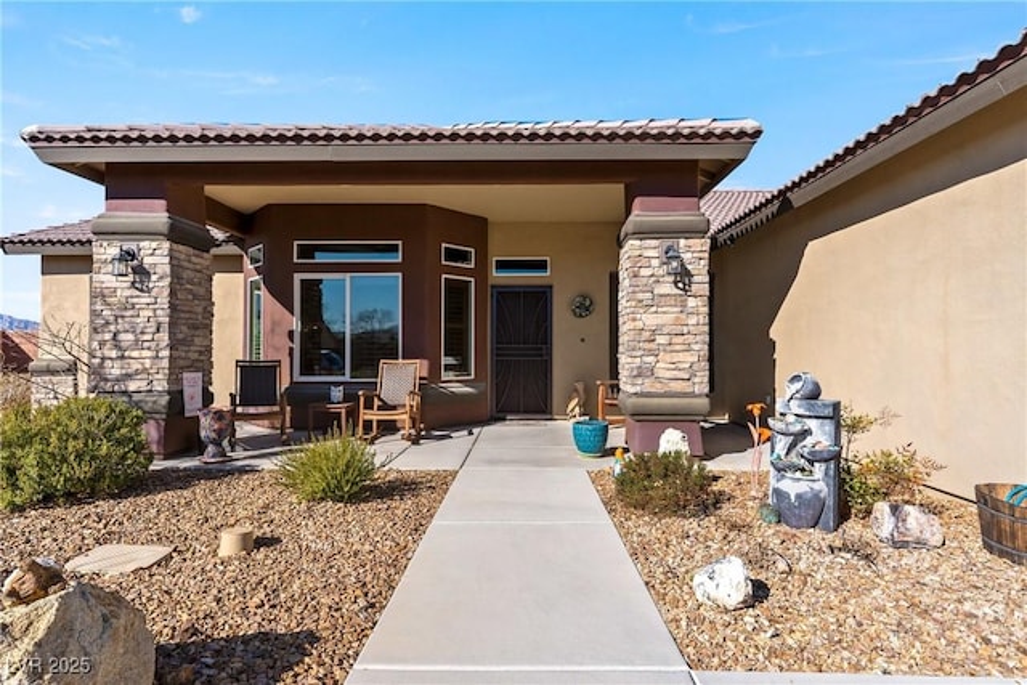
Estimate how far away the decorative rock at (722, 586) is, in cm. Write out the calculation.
Edges: (691, 583), (752, 584)
Actual size ~ 31.1 cm
Size in the image = sqrt((752 - 691)**2 + (584 - 583)**2) = 61 px
Focal length ~ 540 px
Depth = focal length * actual size / size in the image = 540 * 31.1 / 61 = 275.3 cm
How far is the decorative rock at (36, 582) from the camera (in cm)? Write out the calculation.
Edges: (0, 598), (63, 573)
Actual size ~ 24.6 cm
Size in the image = sqrt((63 - 0)**2 + (598 - 573)**2) = 68 px
Depth = focal length * actual size / size in the image = 540 * 24.6 / 68 = 195.4 cm
